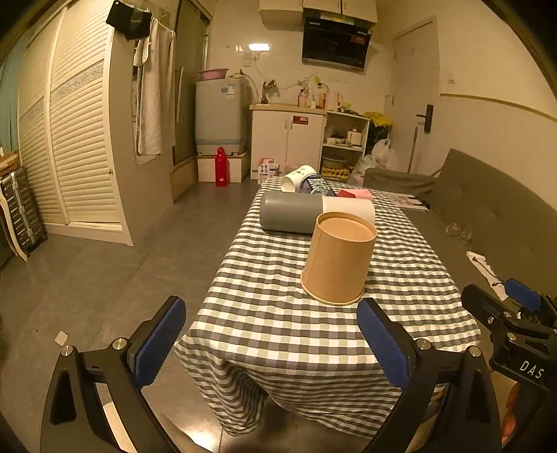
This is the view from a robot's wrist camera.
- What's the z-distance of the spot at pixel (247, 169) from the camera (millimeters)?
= 2223
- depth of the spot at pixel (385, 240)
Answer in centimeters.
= 37.8
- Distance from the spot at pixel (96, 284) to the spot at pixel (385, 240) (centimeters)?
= 124.5
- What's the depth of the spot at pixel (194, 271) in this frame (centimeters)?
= 100.5
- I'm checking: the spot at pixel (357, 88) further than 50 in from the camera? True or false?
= True
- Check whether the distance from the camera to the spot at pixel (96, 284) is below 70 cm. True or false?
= False
